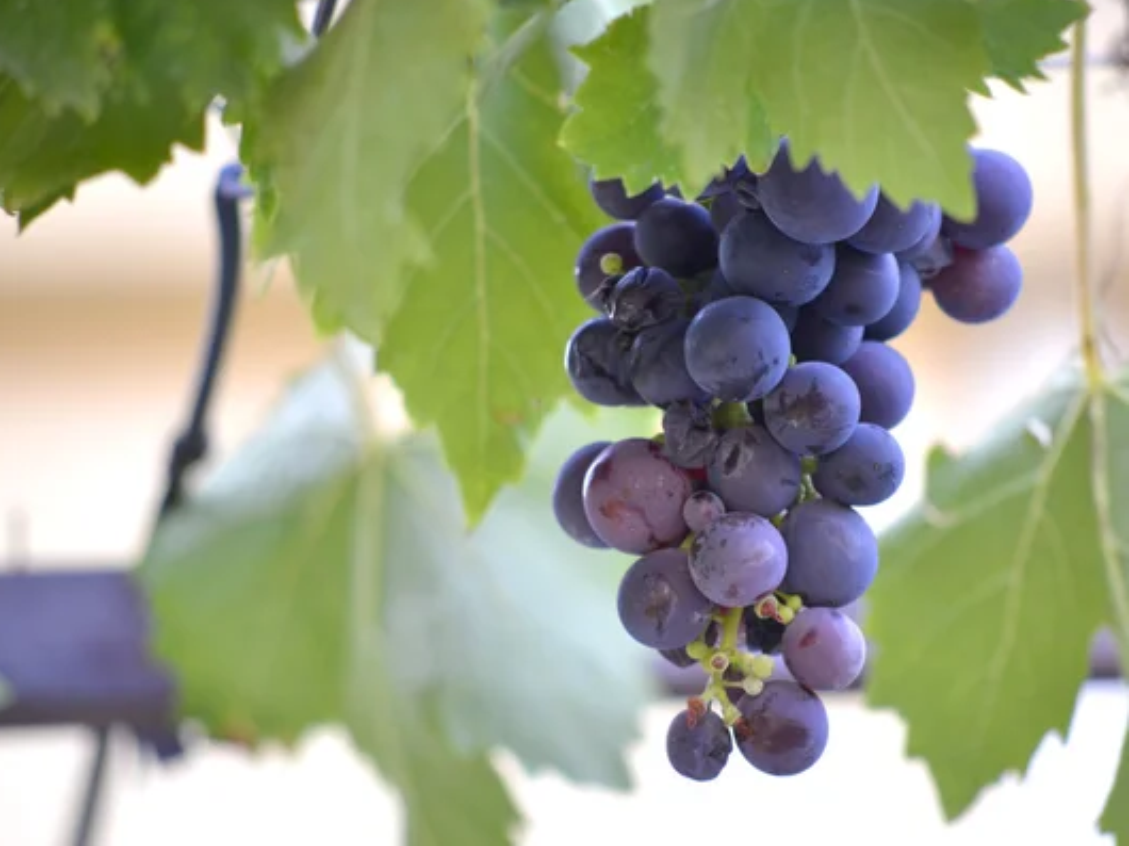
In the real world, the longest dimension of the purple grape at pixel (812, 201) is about 1.8 cm.
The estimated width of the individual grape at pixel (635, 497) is 1.9 cm.
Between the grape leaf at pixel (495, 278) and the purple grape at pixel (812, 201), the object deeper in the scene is the grape leaf.
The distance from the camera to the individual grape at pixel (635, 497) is 34.2 cm.
